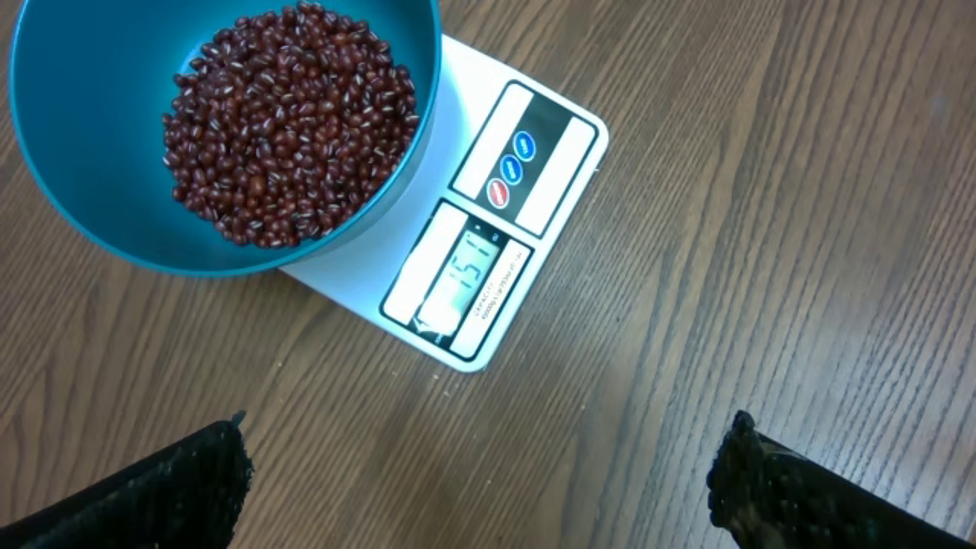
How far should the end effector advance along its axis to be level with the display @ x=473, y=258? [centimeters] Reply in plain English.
Projected onto the approach axis, the distance from the fingertips to the display @ x=473, y=258 comes to 16.2 cm.
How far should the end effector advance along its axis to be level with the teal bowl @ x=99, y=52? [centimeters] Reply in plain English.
Projected onto the approach axis, the distance from the fingertips to the teal bowl @ x=99, y=52 comes to 16.3 cm.
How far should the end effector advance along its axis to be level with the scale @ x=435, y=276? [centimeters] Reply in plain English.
Projected onto the approach axis, the distance from the fingertips to the scale @ x=435, y=276 comes to 15.7 cm.
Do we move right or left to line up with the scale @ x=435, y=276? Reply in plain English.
The scale @ x=435, y=276 lies to the gripper's left.
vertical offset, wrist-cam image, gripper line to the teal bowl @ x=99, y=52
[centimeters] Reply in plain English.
To line the gripper up with the teal bowl @ x=99, y=52 in its own frame, it must move 6.6 cm up.
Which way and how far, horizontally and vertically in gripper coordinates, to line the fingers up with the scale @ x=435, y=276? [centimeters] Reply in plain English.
The sideways and vertical offset from the gripper's axis to the scale @ x=435, y=276 is 2.8 cm left and 4.0 cm down.
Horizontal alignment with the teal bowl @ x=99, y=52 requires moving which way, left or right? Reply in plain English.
To grasp the teal bowl @ x=99, y=52, the jaws have to slide left.
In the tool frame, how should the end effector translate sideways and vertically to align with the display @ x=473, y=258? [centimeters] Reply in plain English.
The sideways and vertical offset from the gripper's axis to the display @ x=473, y=258 is 0.8 cm left and 3.2 cm down.
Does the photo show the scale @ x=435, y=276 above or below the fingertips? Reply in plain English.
In the photo, the scale @ x=435, y=276 is above the fingertips.
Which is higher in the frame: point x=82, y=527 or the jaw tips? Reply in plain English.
In the frame, the jaw tips appear higher than point x=82, y=527.
